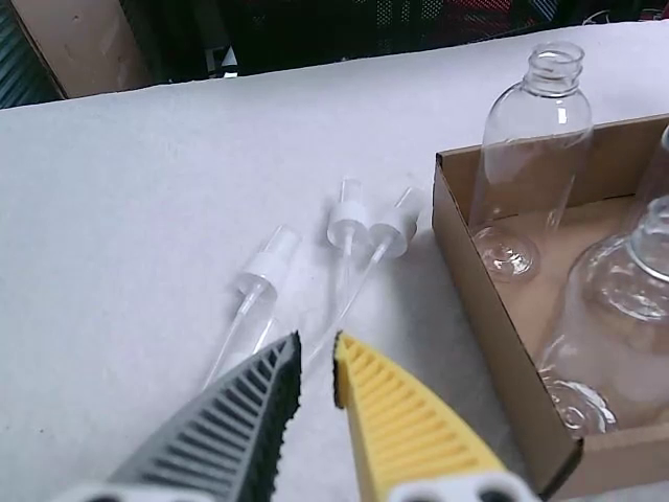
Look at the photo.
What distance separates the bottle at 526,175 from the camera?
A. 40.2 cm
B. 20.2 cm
B
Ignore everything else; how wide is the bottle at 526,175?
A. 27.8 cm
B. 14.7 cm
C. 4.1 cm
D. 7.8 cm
C
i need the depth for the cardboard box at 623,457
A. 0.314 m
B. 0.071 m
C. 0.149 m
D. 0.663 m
C
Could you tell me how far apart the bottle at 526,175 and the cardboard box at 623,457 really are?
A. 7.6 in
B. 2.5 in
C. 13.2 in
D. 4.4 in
D
